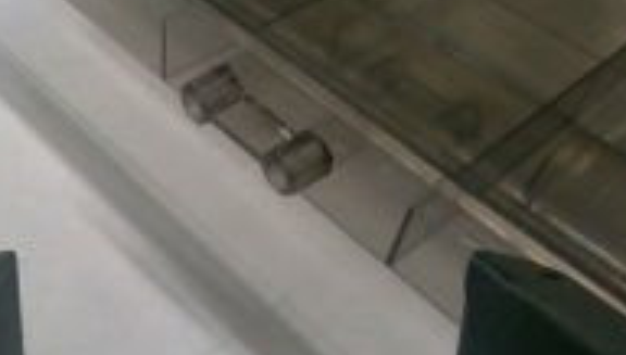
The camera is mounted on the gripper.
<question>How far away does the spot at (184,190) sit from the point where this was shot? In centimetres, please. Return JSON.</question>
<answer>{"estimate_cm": 19.4}</answer>
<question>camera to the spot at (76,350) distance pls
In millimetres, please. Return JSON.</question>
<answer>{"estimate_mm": 154}</answer>
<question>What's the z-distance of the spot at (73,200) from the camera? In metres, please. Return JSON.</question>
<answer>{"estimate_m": 0.184}</answer>
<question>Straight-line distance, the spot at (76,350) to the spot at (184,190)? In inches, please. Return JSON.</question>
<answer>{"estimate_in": 2.3}</answer>
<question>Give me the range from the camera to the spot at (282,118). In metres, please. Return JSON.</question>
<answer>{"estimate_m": 0.149}</answer>
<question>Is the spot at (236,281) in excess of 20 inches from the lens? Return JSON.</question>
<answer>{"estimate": false}</answer>
